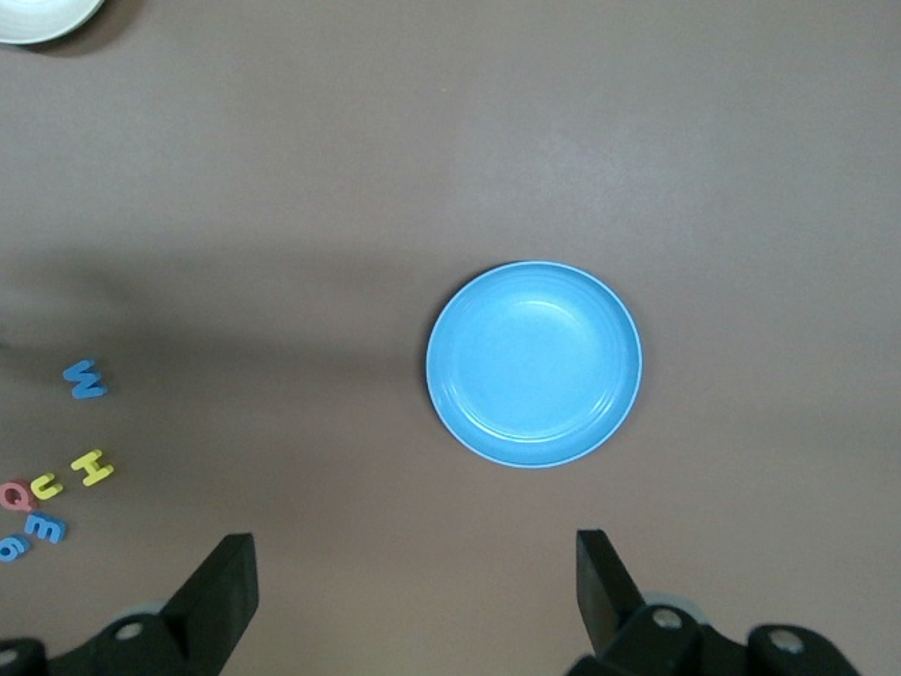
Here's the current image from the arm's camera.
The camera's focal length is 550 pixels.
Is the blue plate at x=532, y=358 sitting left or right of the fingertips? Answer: right
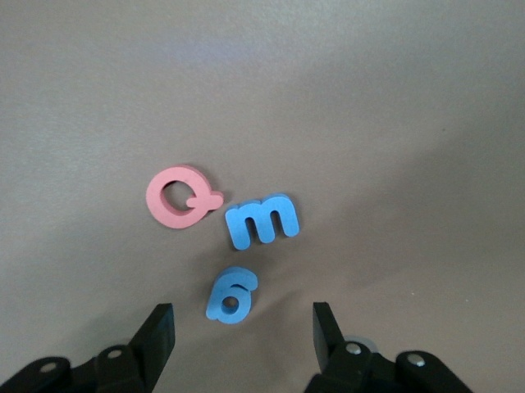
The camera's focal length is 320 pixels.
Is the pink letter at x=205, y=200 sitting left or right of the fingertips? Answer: left
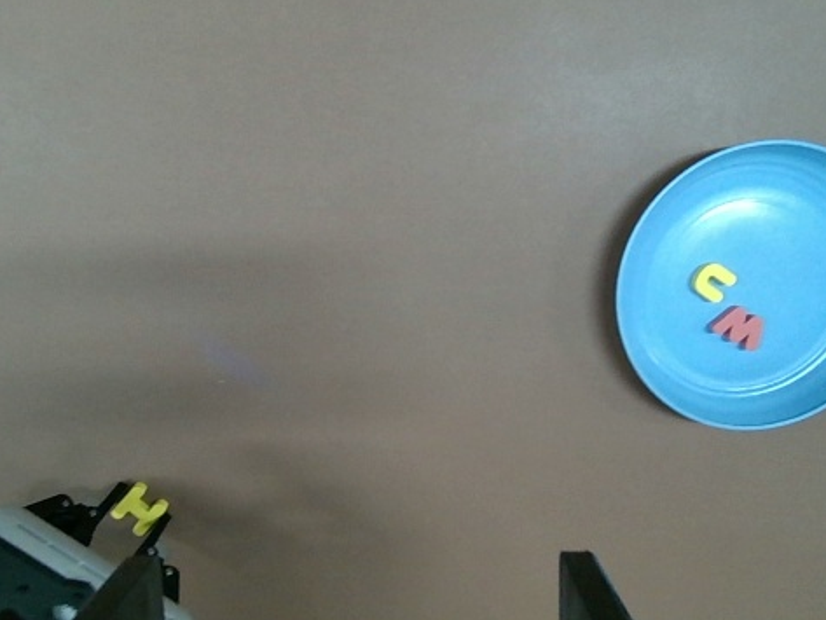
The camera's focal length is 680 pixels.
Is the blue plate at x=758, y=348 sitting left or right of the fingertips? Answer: right
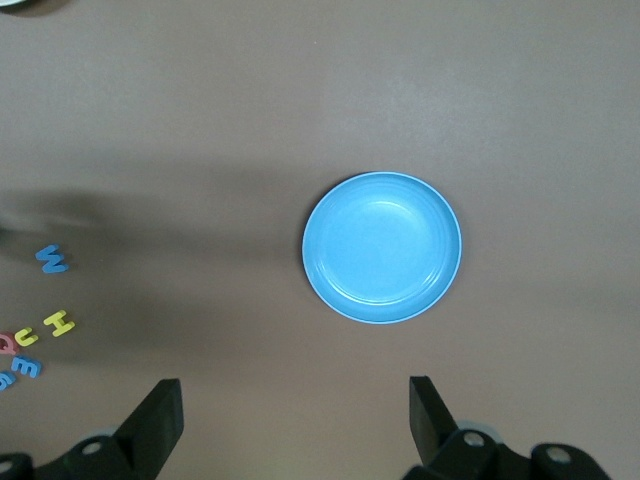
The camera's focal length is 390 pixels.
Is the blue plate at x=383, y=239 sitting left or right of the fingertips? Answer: right
